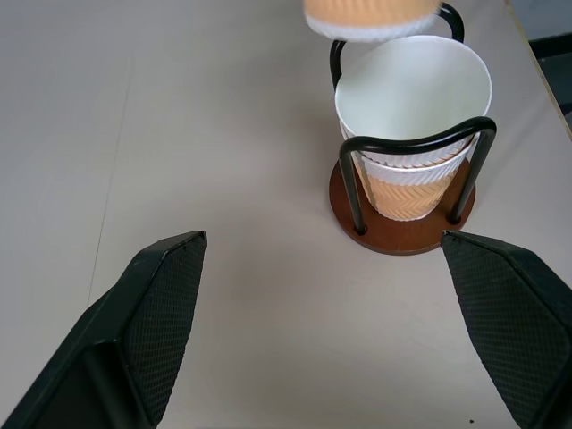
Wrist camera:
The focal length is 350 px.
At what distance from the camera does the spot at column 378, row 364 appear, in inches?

9.1

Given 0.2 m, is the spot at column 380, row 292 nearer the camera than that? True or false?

False

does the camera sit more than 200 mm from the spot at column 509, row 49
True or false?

True

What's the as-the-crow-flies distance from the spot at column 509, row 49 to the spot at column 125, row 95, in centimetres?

38.4

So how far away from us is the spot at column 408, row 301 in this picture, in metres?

0.242

